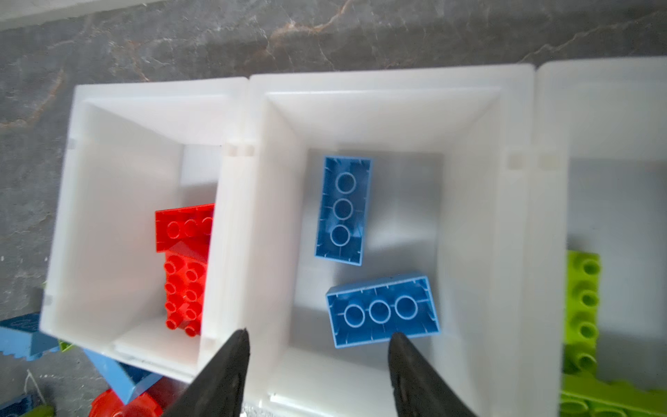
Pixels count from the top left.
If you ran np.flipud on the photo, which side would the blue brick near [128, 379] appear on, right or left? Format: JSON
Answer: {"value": "left"}
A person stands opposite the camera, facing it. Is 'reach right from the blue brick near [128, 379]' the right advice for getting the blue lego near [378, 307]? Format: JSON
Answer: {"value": "no"}
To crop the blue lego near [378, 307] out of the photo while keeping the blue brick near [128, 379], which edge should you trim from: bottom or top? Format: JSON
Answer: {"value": "top"}
